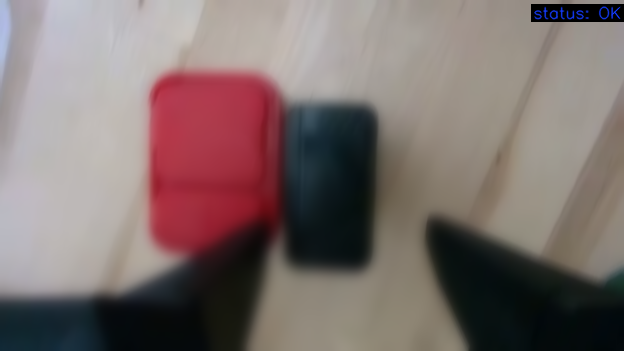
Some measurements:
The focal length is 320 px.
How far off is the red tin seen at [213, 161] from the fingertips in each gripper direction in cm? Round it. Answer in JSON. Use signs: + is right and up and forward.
{"right_cm": -4, "up_cm": 2, "forward_cm": 0}
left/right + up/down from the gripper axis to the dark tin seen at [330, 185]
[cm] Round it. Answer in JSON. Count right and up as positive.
{"right_cm": 0, "up_cm": 2}
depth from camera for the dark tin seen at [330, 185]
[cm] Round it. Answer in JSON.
{"estimate_cm": 10}
